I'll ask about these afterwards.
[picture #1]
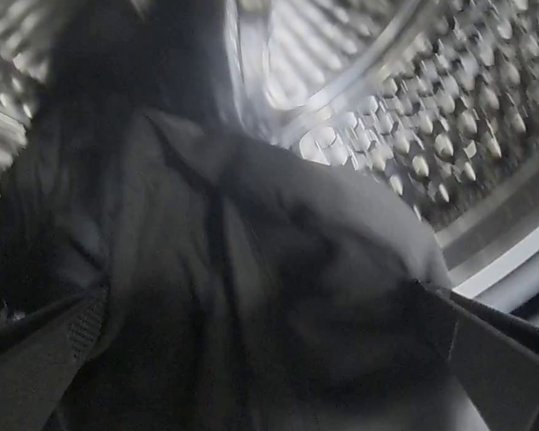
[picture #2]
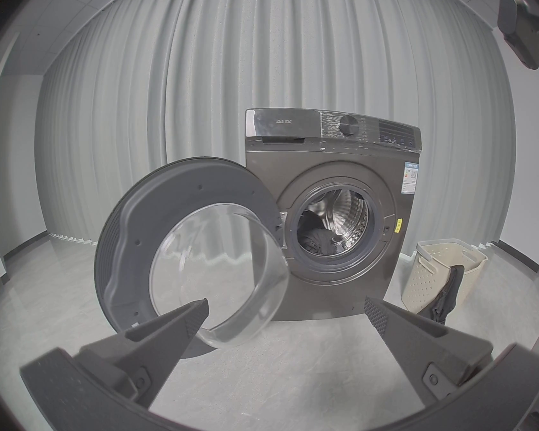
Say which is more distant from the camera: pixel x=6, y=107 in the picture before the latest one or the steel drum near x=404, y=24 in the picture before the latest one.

The steel drum near x=404, y=24 in the picture before the latest one is deeper.

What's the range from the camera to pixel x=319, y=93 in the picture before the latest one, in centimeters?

Looks like 30.9 centimetres.

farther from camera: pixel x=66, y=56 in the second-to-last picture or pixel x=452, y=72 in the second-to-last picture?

Pixel x=452, y=72 in the second-to-last picture, I'd say.

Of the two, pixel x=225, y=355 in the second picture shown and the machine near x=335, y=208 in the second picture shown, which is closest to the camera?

Pixel x=225, y=355 in the second picture shown is the nearer one.

